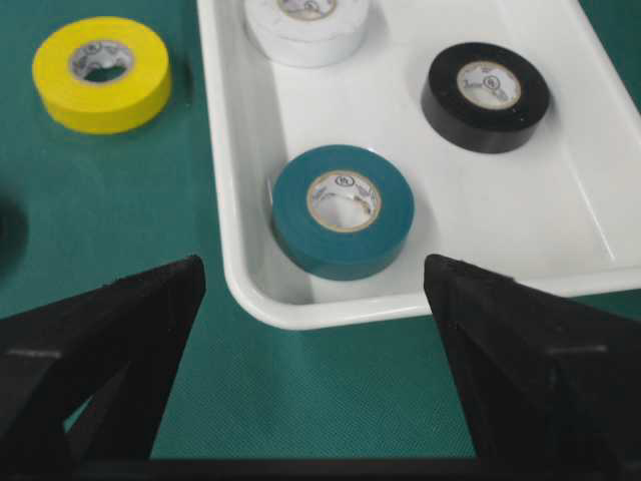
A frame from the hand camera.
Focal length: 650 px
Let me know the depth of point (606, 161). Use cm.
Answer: 35.0 cm
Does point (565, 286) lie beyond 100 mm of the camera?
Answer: Yes
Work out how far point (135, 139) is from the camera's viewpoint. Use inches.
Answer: 14.3 in
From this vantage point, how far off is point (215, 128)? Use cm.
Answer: 31.6 cm
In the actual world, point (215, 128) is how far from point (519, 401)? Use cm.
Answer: 23.1 cm
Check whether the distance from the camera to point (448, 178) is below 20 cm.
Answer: No
